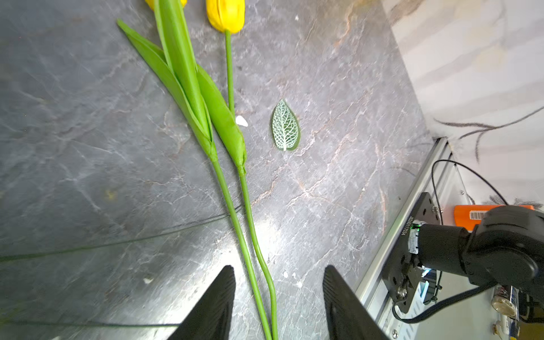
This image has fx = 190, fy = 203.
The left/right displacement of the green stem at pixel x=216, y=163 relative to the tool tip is 48 mm left.
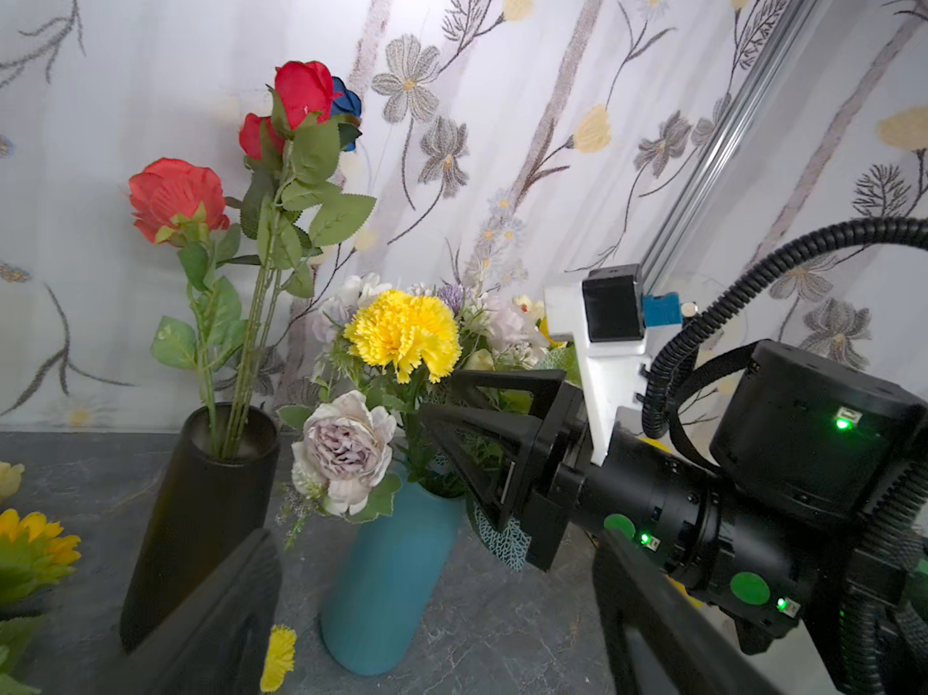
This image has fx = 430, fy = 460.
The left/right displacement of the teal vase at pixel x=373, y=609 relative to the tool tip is 52 mm left.
